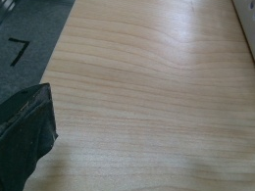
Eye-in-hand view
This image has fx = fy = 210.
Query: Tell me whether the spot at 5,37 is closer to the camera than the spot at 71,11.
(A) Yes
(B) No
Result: B
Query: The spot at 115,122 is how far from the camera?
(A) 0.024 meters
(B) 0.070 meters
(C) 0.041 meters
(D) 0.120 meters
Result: D
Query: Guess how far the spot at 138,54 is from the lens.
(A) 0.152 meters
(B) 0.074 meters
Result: A
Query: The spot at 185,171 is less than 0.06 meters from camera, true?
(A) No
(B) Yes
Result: A
